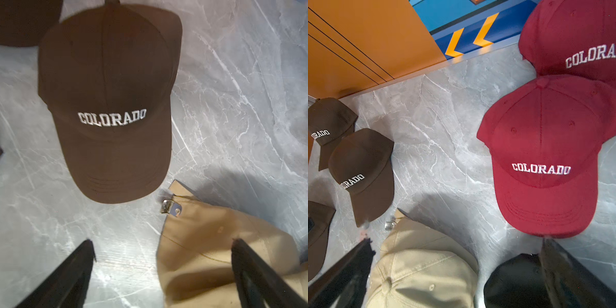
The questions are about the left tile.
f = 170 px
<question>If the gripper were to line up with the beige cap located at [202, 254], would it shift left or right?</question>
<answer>right</answer>
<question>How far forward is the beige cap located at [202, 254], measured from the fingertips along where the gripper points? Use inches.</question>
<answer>2.7</answer>
